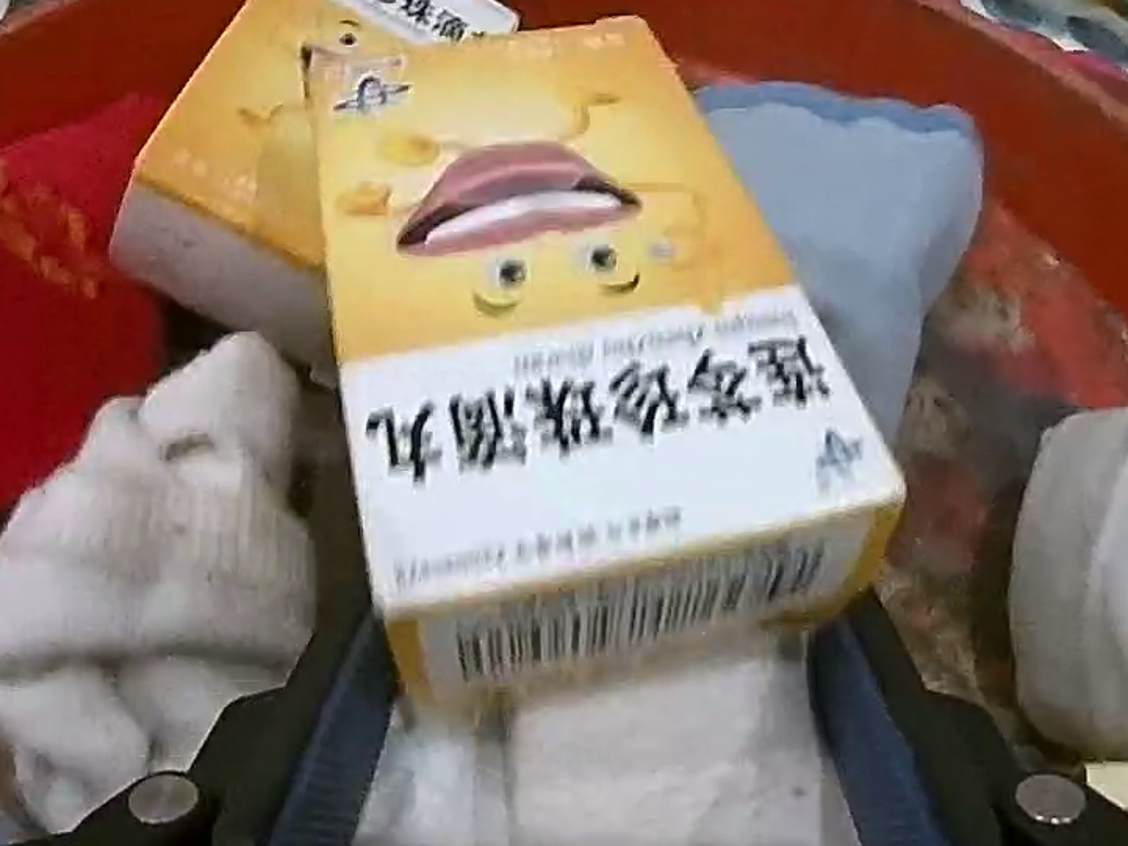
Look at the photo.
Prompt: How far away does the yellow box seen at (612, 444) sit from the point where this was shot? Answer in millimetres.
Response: Close to 88 millimetres.

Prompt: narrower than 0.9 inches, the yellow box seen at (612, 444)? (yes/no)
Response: No.

